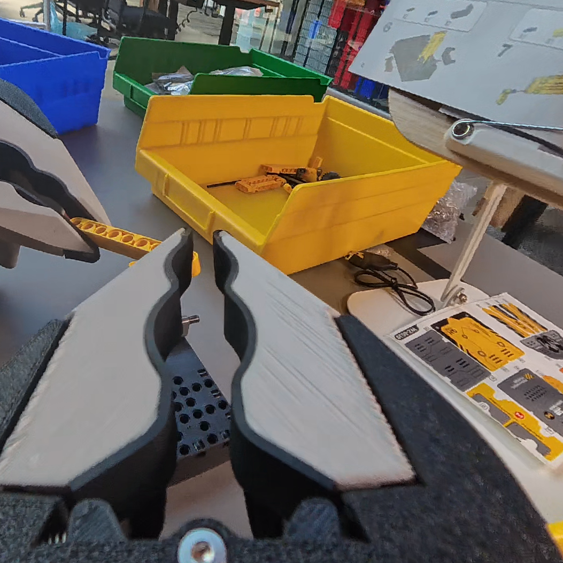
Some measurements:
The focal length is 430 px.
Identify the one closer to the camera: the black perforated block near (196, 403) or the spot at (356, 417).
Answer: The spot at (356, 417)
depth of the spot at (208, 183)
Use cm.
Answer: 51.6 centimeters
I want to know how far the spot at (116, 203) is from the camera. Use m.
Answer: 0.430 meters
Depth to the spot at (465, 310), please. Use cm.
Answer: 41.8 centimeters
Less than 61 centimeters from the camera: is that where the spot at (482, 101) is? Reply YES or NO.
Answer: YES
